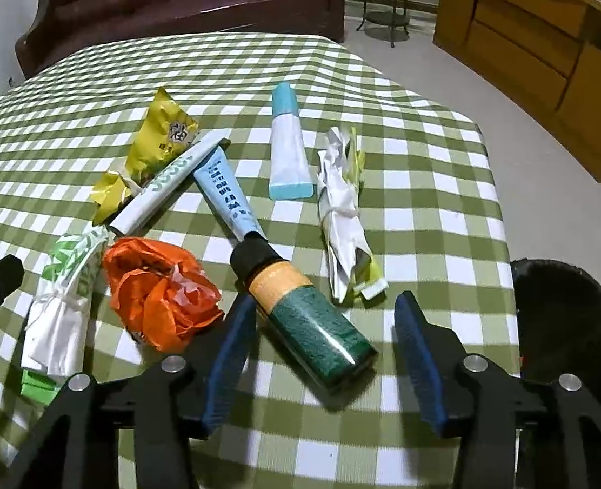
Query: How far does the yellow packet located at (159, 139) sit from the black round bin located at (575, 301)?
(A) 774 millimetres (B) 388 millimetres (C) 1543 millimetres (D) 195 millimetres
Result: B
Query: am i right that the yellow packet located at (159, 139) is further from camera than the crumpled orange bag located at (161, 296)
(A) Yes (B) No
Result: A
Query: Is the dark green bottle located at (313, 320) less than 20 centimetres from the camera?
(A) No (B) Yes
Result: B
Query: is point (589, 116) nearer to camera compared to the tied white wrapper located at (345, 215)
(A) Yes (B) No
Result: B
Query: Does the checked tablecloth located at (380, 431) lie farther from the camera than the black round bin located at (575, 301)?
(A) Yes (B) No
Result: B
